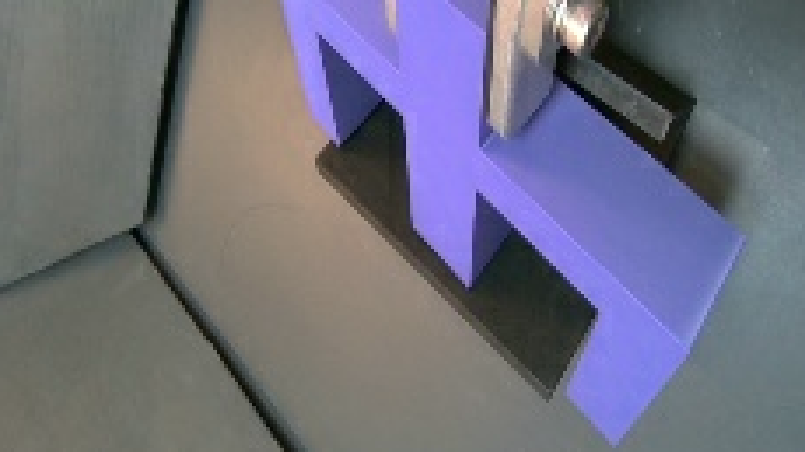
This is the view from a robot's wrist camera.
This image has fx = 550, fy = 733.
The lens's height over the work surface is 21 centimetres.
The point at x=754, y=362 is 0 centimetres above the work surface.
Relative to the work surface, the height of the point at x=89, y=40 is 4 centimetres.
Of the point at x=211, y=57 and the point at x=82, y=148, the point at x=211, y=57 is lower.
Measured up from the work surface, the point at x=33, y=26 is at 6 centimetres.
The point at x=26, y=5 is 6 centimetres above the work surface.
